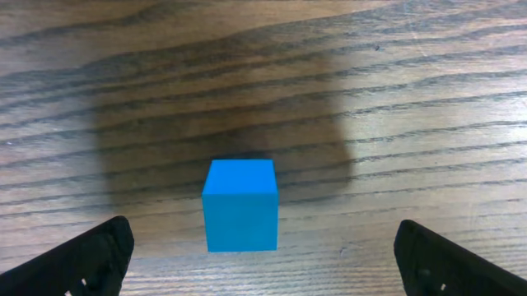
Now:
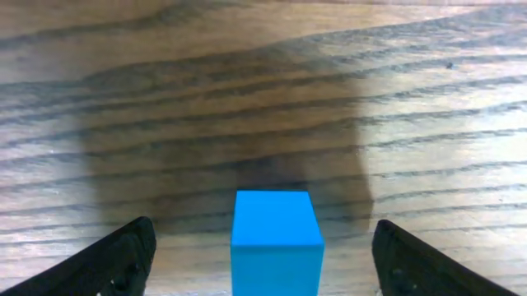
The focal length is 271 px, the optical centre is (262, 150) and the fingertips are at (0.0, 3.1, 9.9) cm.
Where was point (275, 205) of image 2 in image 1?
[242, 168]
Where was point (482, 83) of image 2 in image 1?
[406, 62]
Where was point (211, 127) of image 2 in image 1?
[187, 104]
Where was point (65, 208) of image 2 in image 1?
[67, 179]
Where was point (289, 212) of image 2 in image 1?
[253, 173]
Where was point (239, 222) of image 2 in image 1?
[212, 181]
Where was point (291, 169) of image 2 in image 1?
[256, 140]
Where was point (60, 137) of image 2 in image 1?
[63, 117]
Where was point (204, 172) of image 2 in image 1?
[184, 144]
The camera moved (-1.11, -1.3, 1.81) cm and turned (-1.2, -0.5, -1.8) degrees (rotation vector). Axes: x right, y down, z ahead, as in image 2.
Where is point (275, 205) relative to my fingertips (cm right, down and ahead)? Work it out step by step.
Same point in image 1: (242, 168)
Lens distortion: small
Corrected for the turn = (242, 168) rotated by (1.2, 0.5, 1.8) degrees = (244, 162)
Disparity in y = 162 - 205 = -43 px
Pixels from centre = 162 - 150 = 12 px
Depth = (focal length · move down - pixels from centre · move ahead) / disparity = (271 · (-1.3) - 12 · 1.81) / (-43) = (-352.3 - 21.72) / (-43) = -374.02 / (-43) = 8.7 cm
Right of the camera = (x - centre x) · depth / focal length = (275 - 262) · 8.7 / 271 = 0.4 cm
Down from the camera = (y - centre y) · depth / focal length = (205 - 150) · 8.7 / 271 = 1.8 cm
Offset = (right, down, depth) - fingertips = (0.4, 1.8, 8.7) - (0.0, 3.1, 9.9) = (0.4, -1.3, -1.2) cm
Between the fingers? maybe
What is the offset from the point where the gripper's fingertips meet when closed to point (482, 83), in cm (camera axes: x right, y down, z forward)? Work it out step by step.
Same point in image 1: (406, 62)
Lens distortion: small
Corrected for the turn = (406, 62) rotated by (1.2, 0.5, 1.8) degrees = (413, 60)
Disparity in x = 413 - 482 = -69 px
Pixels from centre = 413 - 262 = 151 px
Depth = (focal length · move right - pixels from centre · move ahead) / disparity = (271 · (-1.11) - 151 · 1.81) / (-69) = (-300.81 - 273.31) / (-69) = -574.12 / (-69) = 8.3 cm
Right of the camera ≈ 6.9 cm
Down from the camera ≈ -2.1 cm
Offset = (right, down, depth) - fingertips = (6.9, -2.1, 8.3) - (0.0, 3.1, 9.9) = (6.9, -5.2, -1.6) cm
Between the fingers? no
